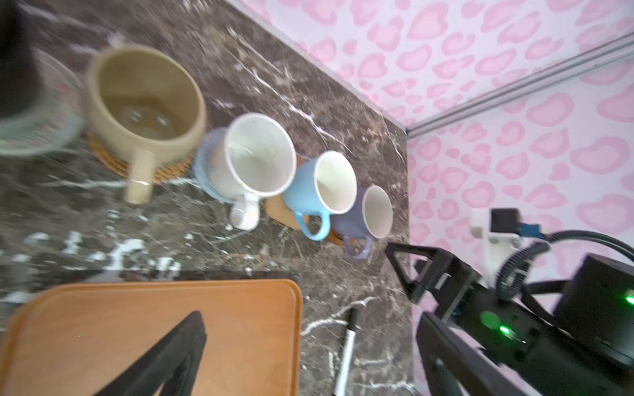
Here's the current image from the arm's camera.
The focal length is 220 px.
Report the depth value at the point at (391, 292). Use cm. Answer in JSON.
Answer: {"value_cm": 54.4}
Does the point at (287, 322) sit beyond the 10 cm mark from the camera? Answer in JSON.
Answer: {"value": true}
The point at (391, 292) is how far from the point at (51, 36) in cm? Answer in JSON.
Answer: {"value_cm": 68.2}
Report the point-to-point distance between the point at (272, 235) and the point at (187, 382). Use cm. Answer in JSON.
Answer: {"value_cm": 28.2}
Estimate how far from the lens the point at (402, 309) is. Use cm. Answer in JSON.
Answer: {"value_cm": 56.2}
